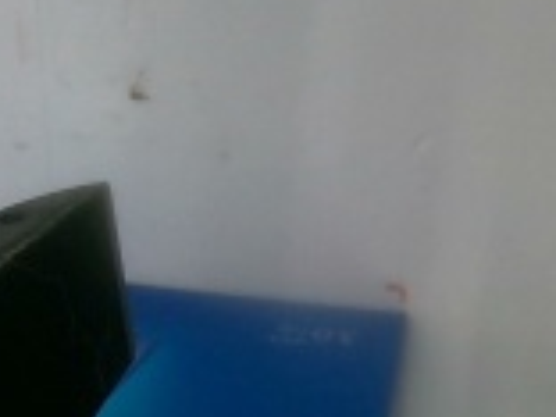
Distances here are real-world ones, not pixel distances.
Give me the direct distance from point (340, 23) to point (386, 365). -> 13.6 centimeters
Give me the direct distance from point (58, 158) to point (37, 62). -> 4.1 centimeters
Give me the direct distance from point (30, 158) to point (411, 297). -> 17.5 centimeters
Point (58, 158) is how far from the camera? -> 35.4 centimeters
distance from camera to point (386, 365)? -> 29.8 centimeters
